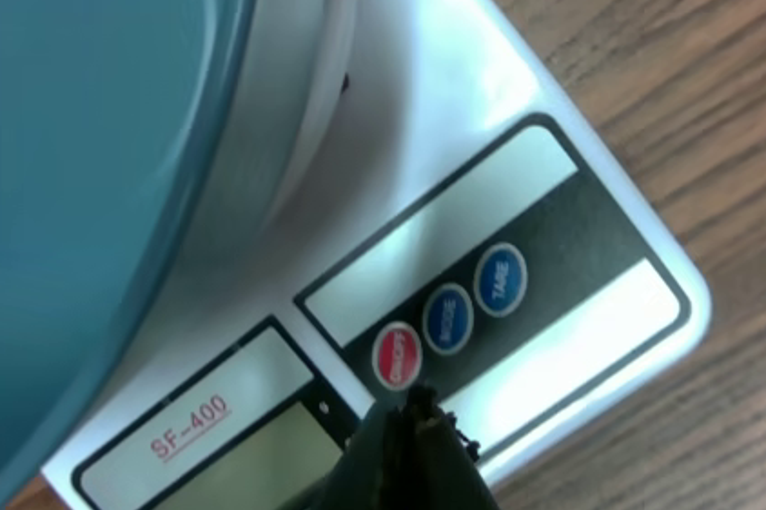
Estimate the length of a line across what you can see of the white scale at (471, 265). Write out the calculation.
Actual size ≈ 15.0 cm
Edge pixels: (52, 482), (557, 86)
Apparent size = sqrt((557 - 52)^2 + (482 - 86)^2) = 642 px
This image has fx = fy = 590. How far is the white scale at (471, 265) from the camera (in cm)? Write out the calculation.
Depth = focal length * actual size / apparent size = 590 * 15.0 / 642 = 13.8 cm
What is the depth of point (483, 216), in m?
0.125
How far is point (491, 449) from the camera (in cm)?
13.2
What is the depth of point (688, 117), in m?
0.136
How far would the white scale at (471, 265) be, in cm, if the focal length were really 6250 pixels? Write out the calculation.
Depth = focal length * actual size / apparent size = 6250 * 15.0 / 642 = 146.0 cm
